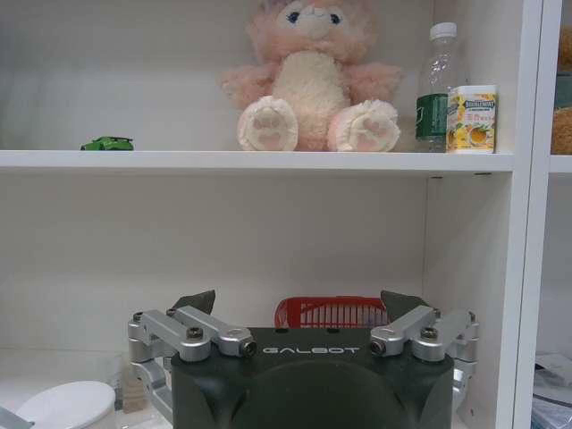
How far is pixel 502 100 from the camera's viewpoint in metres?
0.384

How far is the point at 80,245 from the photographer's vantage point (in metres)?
0.634

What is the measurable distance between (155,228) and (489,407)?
555 mm

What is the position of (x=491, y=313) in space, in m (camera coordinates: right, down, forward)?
(0.243, 0.112, 0.403)

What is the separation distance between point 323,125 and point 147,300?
1.453 feet

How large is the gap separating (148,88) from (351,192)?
0.396 m

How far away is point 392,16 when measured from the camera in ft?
1.910

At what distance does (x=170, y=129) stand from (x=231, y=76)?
191 millimetres

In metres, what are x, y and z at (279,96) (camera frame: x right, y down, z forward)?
(-0.003, -0.162, 0.467)

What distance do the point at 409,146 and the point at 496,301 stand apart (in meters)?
0.264

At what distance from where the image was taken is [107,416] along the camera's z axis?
33.4 cm

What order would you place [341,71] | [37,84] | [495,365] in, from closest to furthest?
[495,365] → [341,71] → [37,84]

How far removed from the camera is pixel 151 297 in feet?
2.088

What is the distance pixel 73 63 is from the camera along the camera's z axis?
1.992ft

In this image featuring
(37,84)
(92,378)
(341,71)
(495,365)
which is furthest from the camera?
(37,84)

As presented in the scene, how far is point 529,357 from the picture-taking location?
1.251 ft

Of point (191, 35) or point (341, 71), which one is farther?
point (191, 35)

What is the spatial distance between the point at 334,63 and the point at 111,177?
425 millimetres

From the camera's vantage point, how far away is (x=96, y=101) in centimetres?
61.1

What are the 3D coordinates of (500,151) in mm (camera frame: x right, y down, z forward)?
(244, -73, 387)

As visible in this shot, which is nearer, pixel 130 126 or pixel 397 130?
pixel 397 130

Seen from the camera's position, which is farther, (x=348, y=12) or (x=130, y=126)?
(x=130, y=126)

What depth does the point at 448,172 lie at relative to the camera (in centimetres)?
40.9
